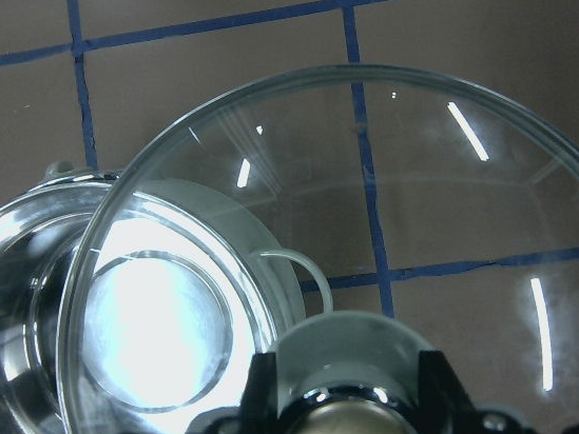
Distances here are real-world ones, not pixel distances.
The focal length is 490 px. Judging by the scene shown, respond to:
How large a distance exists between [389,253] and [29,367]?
0.989ft

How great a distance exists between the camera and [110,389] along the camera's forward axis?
34.8cm

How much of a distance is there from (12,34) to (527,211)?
1.573 ft

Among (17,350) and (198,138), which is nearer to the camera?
(198,138)

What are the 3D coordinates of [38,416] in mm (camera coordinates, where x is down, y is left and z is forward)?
(149, 187, 378)

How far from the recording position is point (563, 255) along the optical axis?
396mm

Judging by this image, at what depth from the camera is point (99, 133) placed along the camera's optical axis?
17.37 inches

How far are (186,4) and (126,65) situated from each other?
7.6 centimetres

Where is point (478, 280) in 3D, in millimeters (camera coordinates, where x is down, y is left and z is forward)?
(54, -159, 406)

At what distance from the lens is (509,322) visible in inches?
15.93

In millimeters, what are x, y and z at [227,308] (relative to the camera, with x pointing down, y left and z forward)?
(61, 42, 333)

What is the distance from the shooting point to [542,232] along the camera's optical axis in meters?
0.396

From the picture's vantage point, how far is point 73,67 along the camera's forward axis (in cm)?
44.1

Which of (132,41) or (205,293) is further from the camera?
(132,41)

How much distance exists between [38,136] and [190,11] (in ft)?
0.583

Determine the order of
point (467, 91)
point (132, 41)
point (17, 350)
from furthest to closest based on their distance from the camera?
point (132, 41), point (17, 350), point (467, 91)

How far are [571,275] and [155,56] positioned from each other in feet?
1.319

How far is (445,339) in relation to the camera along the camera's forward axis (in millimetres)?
413

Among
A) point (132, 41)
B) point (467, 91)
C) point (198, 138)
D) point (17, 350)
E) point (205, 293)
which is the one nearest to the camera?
point (467, 91)

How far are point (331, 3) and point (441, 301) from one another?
0.271 metres

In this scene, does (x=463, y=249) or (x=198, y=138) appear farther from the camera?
(x=463, y=249)

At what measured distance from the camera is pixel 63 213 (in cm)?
32.7

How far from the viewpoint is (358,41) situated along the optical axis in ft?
1.336
